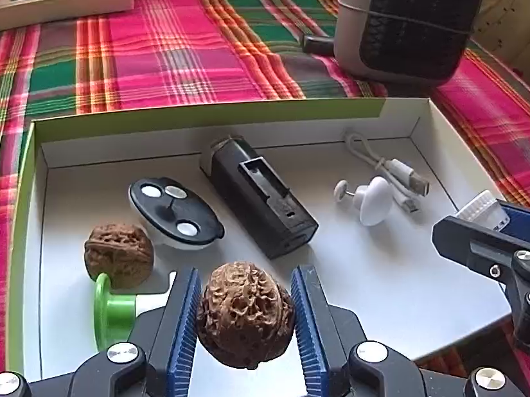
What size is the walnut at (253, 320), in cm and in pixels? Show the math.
True size ~ 2.7 cm
Endpoints: (202, 295), (290, 339)
Apparent size = sqrt((290 - 202)**2 + (339 - 295)**2) = 98 px
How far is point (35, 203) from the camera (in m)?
0.17
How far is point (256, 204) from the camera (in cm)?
18.1
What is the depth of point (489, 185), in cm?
19.5
